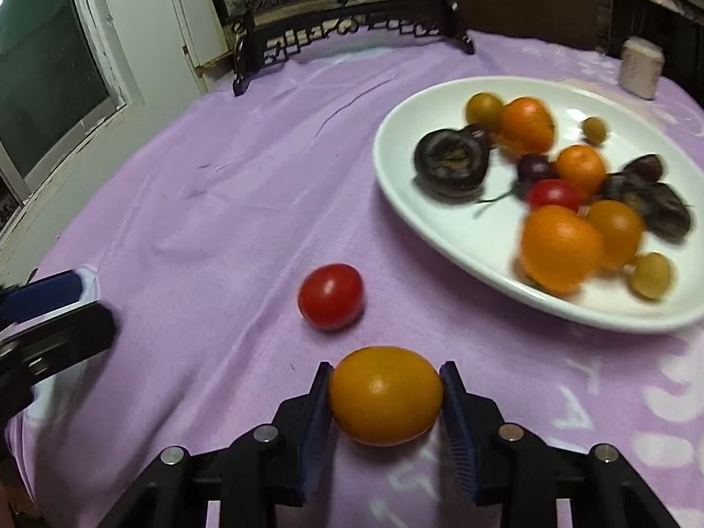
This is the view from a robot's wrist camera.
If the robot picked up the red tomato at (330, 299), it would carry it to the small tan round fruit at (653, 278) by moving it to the right in the frame.
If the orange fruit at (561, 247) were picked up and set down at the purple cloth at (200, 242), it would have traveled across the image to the left.
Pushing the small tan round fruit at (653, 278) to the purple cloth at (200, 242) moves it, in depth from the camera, farther
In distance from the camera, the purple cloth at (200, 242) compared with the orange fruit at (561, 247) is farther.
